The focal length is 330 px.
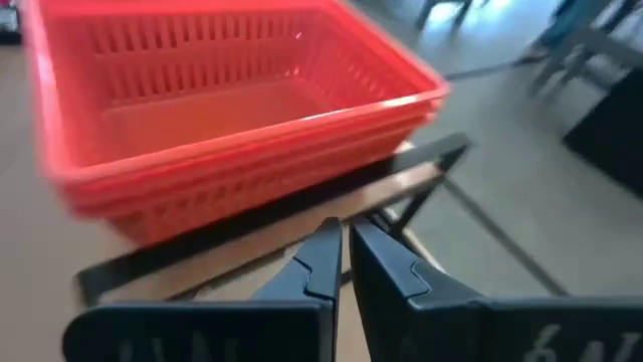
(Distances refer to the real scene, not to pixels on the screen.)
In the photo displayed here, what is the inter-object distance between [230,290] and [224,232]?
158 millimetres

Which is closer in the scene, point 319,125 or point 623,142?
point 319,125

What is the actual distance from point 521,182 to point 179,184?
190.4 centimetres

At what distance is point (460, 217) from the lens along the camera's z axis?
1.41 meters

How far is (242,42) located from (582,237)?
1.81 meters

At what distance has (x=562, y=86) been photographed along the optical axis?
2578 millimetres

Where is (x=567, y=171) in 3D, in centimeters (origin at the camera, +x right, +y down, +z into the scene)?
(139.2, -5.7, 182.7)

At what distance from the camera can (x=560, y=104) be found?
238.6cm

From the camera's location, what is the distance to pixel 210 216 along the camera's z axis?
156mm

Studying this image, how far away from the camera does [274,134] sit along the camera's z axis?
0.429 ft

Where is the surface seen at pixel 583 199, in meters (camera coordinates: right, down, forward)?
(1.370, 0.094, 1.687)

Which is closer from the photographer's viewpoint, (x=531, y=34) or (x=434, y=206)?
(x=434, y=206)

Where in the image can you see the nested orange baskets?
[231,111]

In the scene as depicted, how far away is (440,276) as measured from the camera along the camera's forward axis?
0.07 m

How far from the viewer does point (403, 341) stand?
0.202 ft

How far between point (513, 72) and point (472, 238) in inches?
75.05

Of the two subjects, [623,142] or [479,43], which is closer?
[623,142]

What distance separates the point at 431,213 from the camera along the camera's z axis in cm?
139.3
